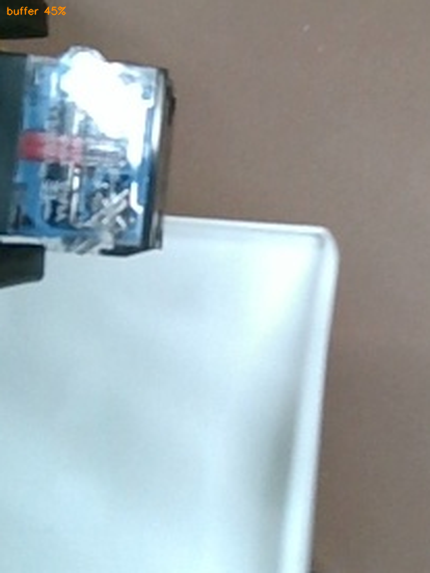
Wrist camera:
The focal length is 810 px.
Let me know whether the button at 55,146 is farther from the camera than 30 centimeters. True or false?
false

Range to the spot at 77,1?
36.5 centimeters

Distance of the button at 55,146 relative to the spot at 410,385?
23.1 centimeters

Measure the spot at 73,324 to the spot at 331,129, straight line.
13.4 centimeters

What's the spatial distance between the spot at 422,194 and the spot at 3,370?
18.3 centimeters

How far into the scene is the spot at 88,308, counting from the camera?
33.4 centimeters

